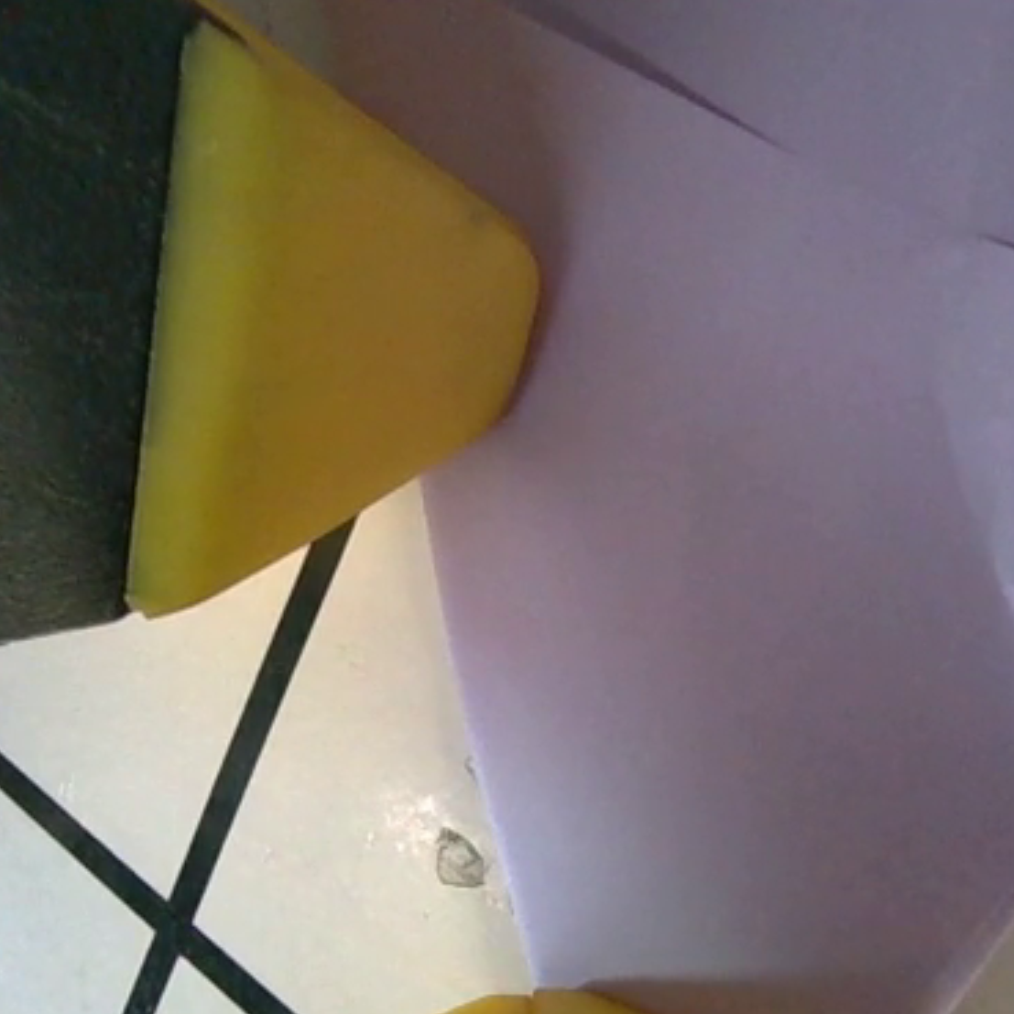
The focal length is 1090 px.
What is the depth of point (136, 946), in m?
0.120
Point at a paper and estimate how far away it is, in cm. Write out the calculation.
Position in the image: (847, 515)
Opposite edges: (514, 891), (833, 179)
Apparent size = √((833 - 514)² + (891 - 179)²) = 780 px
Real size ≈ 6.3 cm
Distance = focal length · real size / apparent size = 1090 · 6.3 / 780 = 8.8 cm
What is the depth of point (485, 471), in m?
0.097
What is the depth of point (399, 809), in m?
0.102
